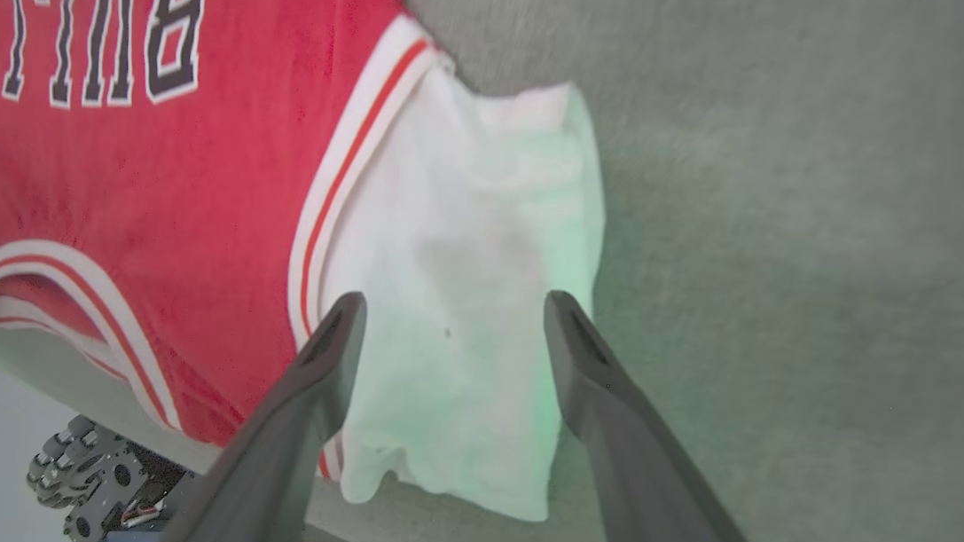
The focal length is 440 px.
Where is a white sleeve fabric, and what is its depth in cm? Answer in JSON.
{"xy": [473, 216], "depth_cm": 13.5}
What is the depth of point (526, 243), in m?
0.132
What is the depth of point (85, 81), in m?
0.184
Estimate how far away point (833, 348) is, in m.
0.115
